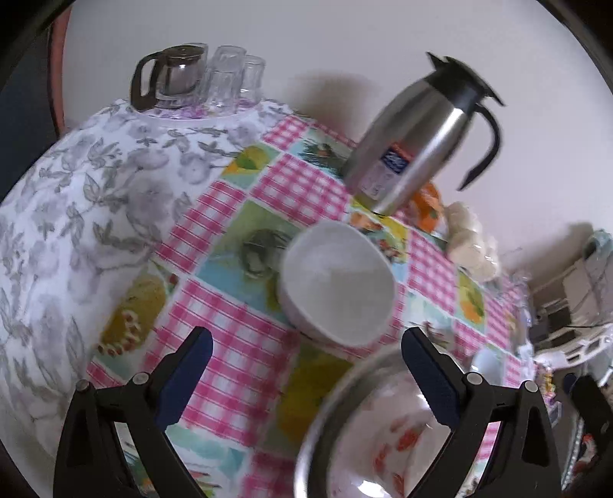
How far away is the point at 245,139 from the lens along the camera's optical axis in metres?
0.325

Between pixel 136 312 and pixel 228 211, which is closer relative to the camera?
pixel 136 312

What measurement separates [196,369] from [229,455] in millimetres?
135

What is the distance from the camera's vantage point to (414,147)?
0.257m

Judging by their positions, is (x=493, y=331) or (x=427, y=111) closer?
(x=427, y=111)

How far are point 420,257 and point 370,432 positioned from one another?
0.910 feet

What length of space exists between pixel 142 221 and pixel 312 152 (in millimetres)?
289

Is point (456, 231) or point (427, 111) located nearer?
point (427, 111)

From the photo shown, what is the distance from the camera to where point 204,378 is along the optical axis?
172mm

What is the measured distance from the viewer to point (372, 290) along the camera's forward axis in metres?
0.235

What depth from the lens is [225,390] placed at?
174mm

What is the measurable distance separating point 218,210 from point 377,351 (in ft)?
0.720

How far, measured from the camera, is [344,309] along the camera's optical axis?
23.7 centimetres

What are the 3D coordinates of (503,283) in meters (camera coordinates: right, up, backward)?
(0.457, -0.046, -0.400)

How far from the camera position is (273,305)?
0.228 meters

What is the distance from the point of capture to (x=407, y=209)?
15.88 inches

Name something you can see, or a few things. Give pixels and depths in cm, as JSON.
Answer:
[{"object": "tablecloth", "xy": [238, 344], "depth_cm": 19.7}, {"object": "square bowl", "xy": [337, 283], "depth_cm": 24.8}]

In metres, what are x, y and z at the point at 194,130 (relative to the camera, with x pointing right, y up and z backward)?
(-0.175, 0.208, -0.296)
